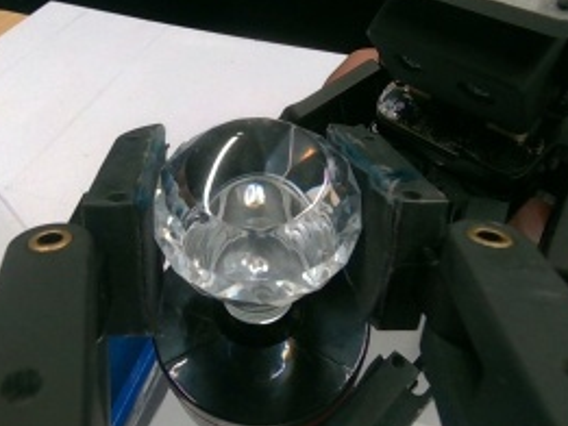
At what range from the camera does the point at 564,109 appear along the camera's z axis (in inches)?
5.19

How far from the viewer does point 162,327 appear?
0.10m

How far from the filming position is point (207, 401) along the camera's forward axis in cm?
9.4

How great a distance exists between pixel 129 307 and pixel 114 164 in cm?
2.8

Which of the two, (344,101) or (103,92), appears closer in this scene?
(344,101)

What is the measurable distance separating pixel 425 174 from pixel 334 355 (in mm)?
71

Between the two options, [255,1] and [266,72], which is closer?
[266,72]

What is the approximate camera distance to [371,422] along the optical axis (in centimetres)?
11.7

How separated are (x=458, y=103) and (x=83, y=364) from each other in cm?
11.2

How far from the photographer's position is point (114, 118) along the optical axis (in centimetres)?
37.3

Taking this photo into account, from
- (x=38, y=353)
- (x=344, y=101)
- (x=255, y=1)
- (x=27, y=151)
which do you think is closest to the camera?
(x=38, y=353)

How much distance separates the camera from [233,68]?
0.45 meters

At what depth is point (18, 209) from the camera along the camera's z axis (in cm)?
29.3

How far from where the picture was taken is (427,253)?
0.09m

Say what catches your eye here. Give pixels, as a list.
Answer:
- faceted crystal knob (255,205)

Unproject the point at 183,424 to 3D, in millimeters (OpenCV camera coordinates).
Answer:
(-47, 99, 218)

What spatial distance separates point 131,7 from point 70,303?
3.182ft

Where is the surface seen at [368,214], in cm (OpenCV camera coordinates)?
(1.6, 0.0, 9.4)
